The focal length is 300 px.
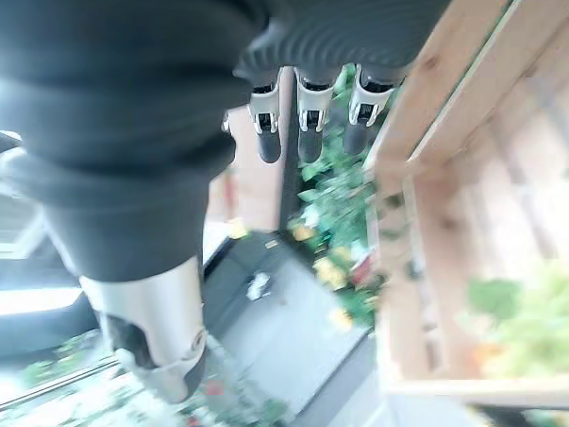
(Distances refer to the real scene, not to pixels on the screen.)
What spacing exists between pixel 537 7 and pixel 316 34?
0.327 m

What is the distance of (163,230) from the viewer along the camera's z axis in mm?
61

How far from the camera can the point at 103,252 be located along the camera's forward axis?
0.197ft

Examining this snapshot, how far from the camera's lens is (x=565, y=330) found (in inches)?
8.49

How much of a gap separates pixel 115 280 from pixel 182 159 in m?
0.032

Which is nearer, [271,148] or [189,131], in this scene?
[189,131]

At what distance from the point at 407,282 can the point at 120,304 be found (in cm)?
35.5

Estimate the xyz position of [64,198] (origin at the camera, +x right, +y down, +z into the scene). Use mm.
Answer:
(-39, -3, 52)

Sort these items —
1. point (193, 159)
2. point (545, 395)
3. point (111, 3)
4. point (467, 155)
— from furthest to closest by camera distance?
point (467, 155)
point (545, 395)
point (193, 159)
point (111, 3)

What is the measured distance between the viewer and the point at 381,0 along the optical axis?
65mm

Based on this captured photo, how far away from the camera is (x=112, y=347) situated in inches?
2.85

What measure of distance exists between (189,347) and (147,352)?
10 mm

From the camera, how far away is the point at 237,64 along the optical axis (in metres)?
0.057

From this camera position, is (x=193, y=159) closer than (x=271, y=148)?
Yes

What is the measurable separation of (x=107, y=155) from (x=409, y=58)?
7.8 cm

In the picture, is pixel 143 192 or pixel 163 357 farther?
pixel 163 357

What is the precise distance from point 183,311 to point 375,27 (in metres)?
0.080

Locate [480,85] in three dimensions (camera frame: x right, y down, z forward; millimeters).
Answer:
(215, -140, 347)

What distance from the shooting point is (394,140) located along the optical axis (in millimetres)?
420

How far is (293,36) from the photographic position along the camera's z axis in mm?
69

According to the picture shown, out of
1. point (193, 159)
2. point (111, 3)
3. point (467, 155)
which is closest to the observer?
point (111, 3)

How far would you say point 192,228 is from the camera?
66 millimetres

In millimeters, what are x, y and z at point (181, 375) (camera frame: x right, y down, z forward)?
(-28, 44, 77)
